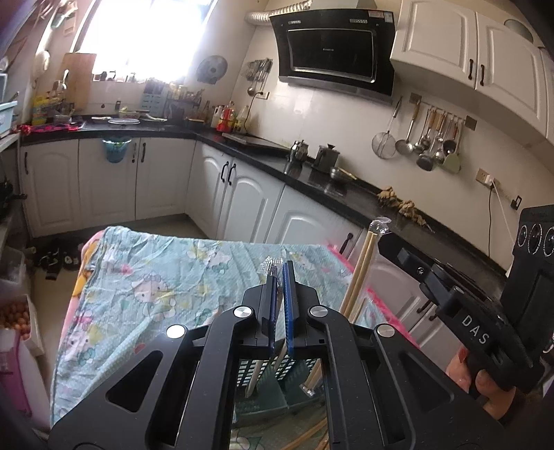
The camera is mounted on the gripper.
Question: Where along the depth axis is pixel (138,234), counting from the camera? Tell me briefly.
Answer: Estimated at 490 mm.

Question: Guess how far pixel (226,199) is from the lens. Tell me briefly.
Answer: Its depth is about 1217 mm.

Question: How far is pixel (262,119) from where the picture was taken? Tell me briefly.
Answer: Close to 1658 mm.

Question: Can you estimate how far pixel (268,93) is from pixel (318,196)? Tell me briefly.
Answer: Somewhere around 1276 mm.

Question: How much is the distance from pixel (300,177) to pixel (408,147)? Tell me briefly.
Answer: Best guess: 685 mm.

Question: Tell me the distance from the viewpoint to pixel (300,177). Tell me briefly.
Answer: It's roughly 905 mm from the lens.

